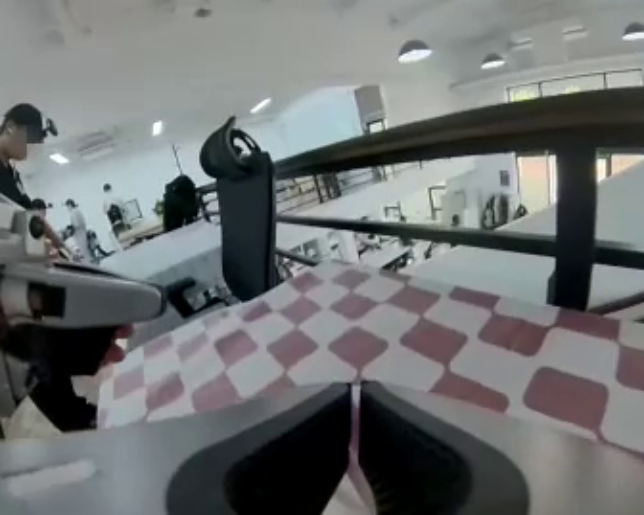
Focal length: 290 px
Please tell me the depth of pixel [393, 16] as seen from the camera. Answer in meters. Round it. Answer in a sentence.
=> Pixel [393, 16] has a depth from the camera of 4.3 m.
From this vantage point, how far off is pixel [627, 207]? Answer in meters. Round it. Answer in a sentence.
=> The image puts pixel [627, 207] at a depth of 1.0 m.
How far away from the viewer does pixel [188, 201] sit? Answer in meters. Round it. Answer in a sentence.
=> Relative to the camera, pixel [188, 201] sits at a depth of 2.5 m.
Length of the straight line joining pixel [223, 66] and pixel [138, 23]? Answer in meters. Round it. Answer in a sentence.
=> Pixel [138, 23] lies at a distance from pixel [223, 66] of about 1.4 m.
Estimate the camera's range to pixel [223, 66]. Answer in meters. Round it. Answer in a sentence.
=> The camera is separated from pixel [223, 66] by 4.0 m.
